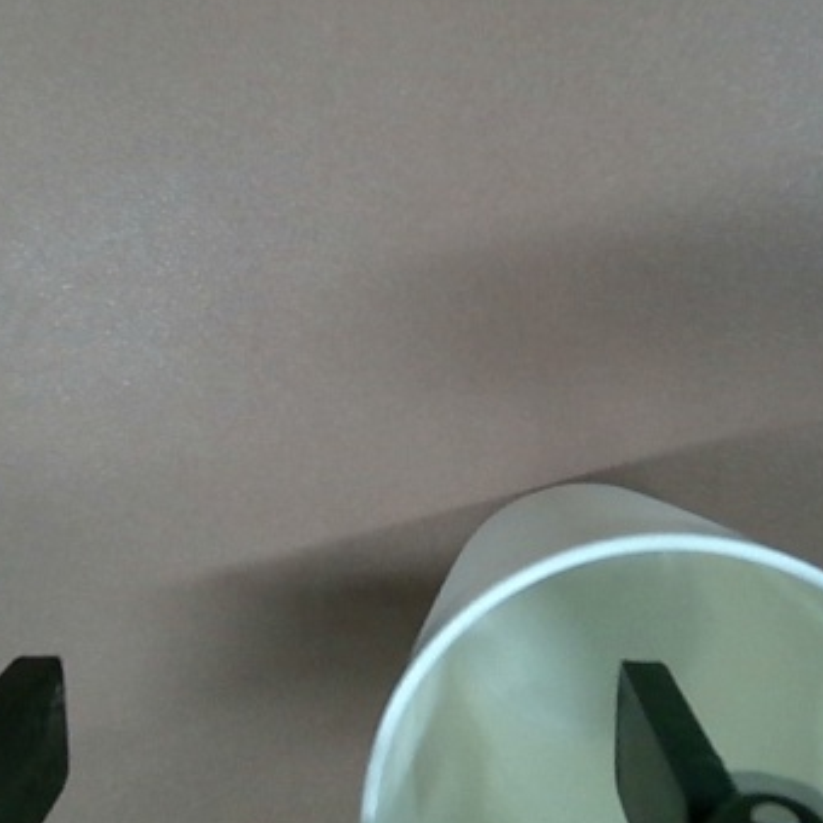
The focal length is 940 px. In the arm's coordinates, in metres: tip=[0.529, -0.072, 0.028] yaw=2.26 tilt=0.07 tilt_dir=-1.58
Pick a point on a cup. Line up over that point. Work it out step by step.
Cup: at (492, 819)
Going straight down, the gripper lands at: (361, 644)
Gap right in the image: about 0.026 m
Gap up in the image: about -0.022 m
Image right, in the arm's axes = (cos(yaw), sin(yaw)) = (cos(2.26), sin(2.26)) = (-0.636, 0.772)
Image up, in the arm's axes = (-sin(yaw), cos(yaw)) = (-0.772, -0.636)
Move = gap right * image right + gap up * image up = 0.026 * (-0.636, 0.772) + (-0.022) * (-0.772, -0.636) = (0.000, 0.034) m
Target = tip + move = (0.529, -0.072) + (0.000, 0.034) = (0.529, -0.038) m
Length of the move = sqrt(0.000^2 + 0.034^2) = 0.034 m
Lined up before moving (within 0.02 m)? 0.034 >= 0.02, so no
